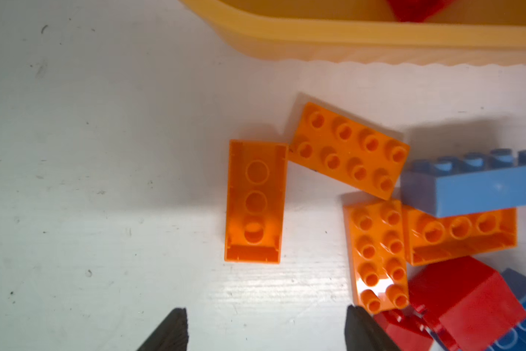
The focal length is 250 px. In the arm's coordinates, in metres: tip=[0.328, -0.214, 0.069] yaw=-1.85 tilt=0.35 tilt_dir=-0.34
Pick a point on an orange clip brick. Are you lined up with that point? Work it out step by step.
Orange clip brick: pixel (336, 147)
Spot straight below the gripper: (265, 267)
Error right in the image ≈ 0.039 m
Error up in the image ≈ 0.063 m
Image right, in the arm's axes = (cos(yaw), sin(yaw)) = (cos(-1.85), sin(-1.85)) = (-0.276, -0.961)
Image up, in the arm's axes = (-sin(yaw), cos(yaw)) = (0.961, -0.276)
Move = error right × image right + error up × image up = 0.039 × (-0.276, -0.961) + 0.063 × (0.961, -0.276) = (0.050, -0.055) m
New position = tip + move = (0.328, -0.214) + (0.050, -0.055) = (0.378, -0.269) m
Distance to move = √(0.050² + (-0.055)²) = 0.074 m
Lined up (within 0.02 m)? 0.074 ≥ 0.02, so no
